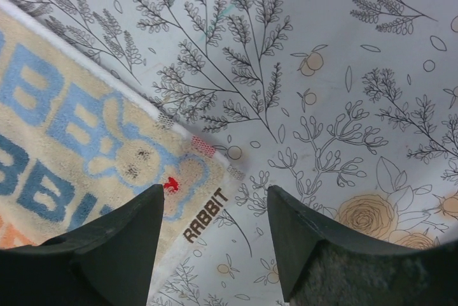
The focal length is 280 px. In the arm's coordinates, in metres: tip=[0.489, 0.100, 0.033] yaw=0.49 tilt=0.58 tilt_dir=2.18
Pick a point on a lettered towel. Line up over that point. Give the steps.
Lettered towel: at (61, 145)
Going straight down, the gripper lands at: (218, 169)
Gap right in the image ≈ -0.106 m
Gap up in the image ≈ 0.014 m
Image right, in the arm's axes = (cos(yaw), sin(yaw)) = (cos(0.49), sin(0.49)) = (0.882, 0.471)
Image up, in the arm's axes = (-sin(yaw), cos(yaw)) = (-0.471, 0.882)
Move = gap right × image right + gap up × image up = -0.106 × (0.882, 0.471) + 0.014 × (-0.471, 0.882) = (-0.100, -0.038) m
Goal = tip + move = (0.489, 0.100) + (-0.100, -0.038) = (0.389, 0.062) m
Distance to move = √((-0.100)² + (-0.038)²) = 0.107 m
Lined up before the move (within 0.02 m)? 0.107 ≥ 0.02, so no
